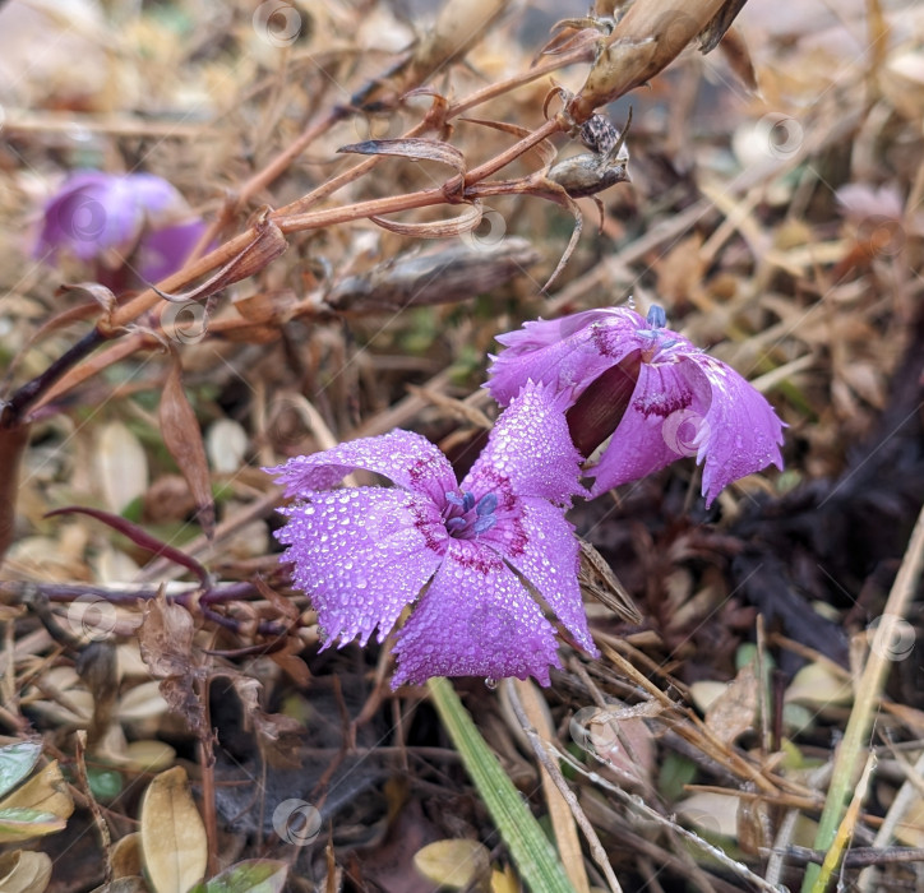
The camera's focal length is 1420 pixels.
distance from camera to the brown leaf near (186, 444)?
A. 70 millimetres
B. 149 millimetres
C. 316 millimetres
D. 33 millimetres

B

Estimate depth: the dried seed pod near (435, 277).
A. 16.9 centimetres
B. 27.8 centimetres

A

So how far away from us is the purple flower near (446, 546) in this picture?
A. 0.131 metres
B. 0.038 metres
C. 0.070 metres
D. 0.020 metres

A

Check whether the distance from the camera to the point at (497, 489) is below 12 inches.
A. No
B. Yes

B

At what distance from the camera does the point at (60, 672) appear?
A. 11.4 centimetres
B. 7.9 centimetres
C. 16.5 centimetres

C

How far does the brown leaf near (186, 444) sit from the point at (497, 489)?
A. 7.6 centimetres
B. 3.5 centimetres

B

